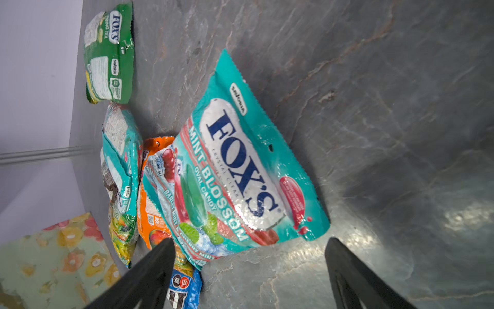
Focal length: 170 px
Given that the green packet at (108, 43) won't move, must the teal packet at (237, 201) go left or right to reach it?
Left
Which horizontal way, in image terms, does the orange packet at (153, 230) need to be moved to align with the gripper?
Right
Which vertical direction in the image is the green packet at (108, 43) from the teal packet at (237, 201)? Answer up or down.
Up
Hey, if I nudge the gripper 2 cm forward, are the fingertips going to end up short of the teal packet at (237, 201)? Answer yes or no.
Yes
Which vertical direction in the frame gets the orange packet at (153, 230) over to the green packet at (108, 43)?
Up
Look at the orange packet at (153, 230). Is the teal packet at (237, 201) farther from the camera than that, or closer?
Closer
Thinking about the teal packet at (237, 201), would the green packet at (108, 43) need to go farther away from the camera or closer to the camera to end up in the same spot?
Closer
